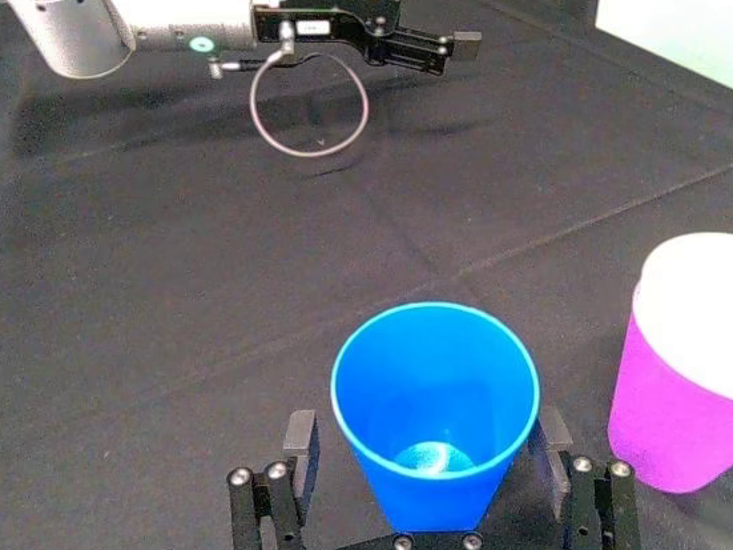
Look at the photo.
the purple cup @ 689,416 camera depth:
16.4 centimetres.
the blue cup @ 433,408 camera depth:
21.6 centimetres.
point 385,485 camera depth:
15.9 centimetres.
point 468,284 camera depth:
30.2 centimetres.
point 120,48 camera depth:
35.1 centimetres.
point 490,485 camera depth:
16.5 centimetres.
